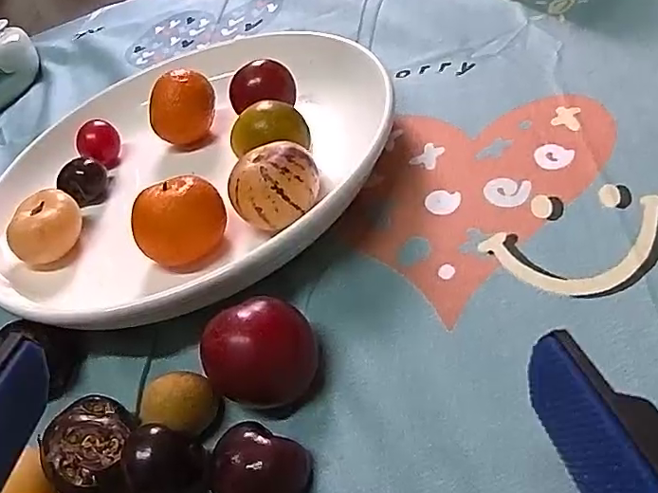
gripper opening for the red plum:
41 mm
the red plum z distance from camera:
187 mm
